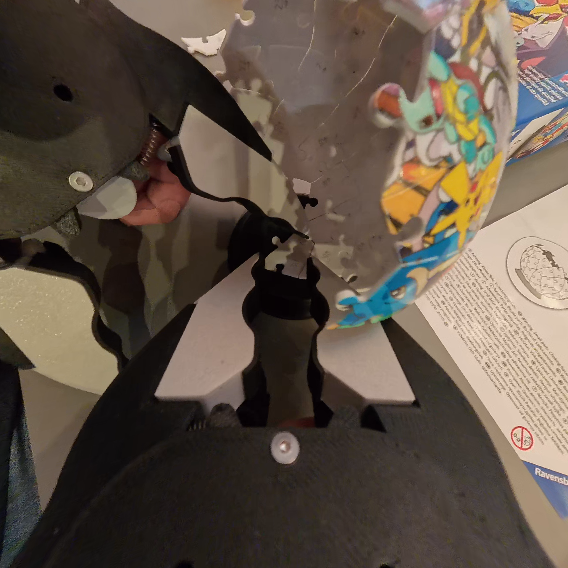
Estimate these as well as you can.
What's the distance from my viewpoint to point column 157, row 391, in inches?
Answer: around 2.5 inches
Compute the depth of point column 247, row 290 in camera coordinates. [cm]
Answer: around 10.4 centimetres
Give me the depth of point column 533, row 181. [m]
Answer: around 0.178 metres
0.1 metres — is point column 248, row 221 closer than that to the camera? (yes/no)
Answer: no
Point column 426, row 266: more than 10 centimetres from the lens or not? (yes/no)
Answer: no
